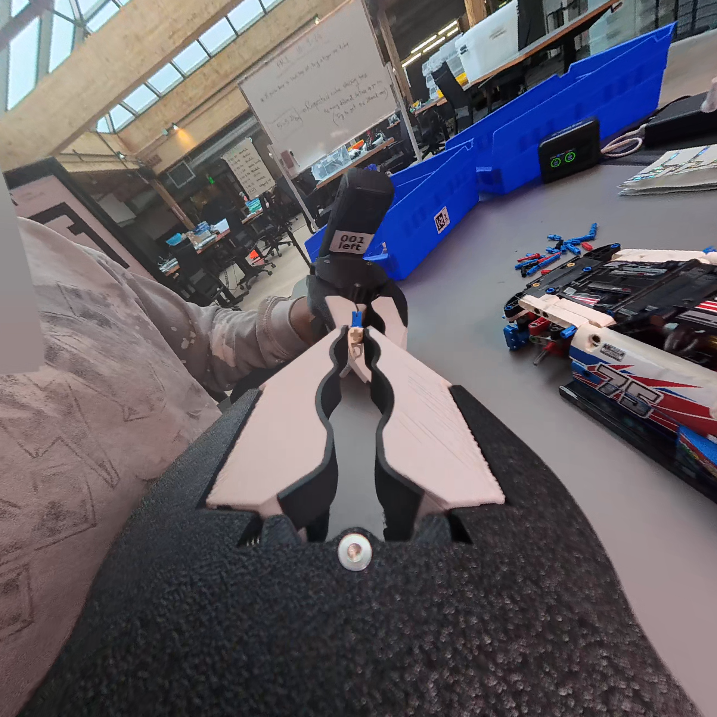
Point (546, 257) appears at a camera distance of 331 millimetres.
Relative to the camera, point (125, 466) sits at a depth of 226 millimetres.
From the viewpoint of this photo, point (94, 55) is 3807 millimetres away.
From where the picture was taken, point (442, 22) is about 4990 millimetres away.
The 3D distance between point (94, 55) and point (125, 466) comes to 6175 millimetres.
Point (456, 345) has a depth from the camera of 303 millimetres.
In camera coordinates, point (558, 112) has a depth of 472 millimetres.
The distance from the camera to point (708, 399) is 129 millimetres.
